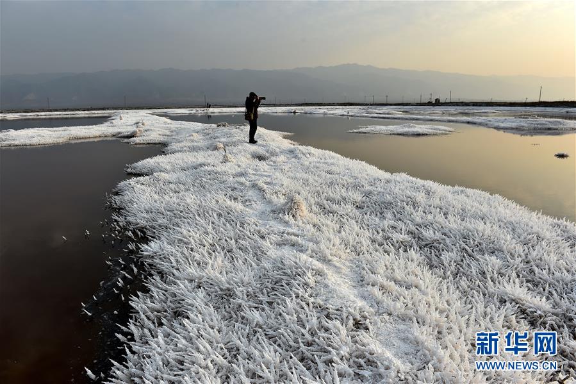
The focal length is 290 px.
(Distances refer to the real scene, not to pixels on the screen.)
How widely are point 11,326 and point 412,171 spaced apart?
16.5 m

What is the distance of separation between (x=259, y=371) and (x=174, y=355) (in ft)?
4.18

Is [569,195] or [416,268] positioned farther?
[569,195]

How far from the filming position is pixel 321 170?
1437 centimetres

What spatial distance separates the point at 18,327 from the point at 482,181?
1708 cm

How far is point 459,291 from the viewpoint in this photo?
539 centimetres

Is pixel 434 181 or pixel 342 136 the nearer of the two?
pixel 434 181

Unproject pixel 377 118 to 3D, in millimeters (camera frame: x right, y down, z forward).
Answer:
(17393, -14264, 56844)

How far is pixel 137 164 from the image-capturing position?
17.6 m

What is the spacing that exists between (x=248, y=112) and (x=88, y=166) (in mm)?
10811

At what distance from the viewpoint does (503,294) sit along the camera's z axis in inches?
204

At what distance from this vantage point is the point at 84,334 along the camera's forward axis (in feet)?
16.5

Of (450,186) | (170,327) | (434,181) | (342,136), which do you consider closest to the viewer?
(170,327)

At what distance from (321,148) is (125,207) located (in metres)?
16.7

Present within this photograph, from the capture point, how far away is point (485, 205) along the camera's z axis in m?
9.16

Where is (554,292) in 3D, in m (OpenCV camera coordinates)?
(4.76, 1.80, 5.20)

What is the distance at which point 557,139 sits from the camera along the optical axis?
27.3 metres

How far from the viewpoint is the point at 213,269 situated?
595 cm

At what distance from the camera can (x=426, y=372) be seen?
3502 millimetres

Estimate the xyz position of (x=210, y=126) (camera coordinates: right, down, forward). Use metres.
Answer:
(-9.77, -8.24, 36.69)

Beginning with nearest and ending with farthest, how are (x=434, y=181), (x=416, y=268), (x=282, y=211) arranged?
(x=416, y=268), (x=282, y=211), (x=434, y=181)

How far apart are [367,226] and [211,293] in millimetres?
4653

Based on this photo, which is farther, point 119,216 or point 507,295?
point 119,216
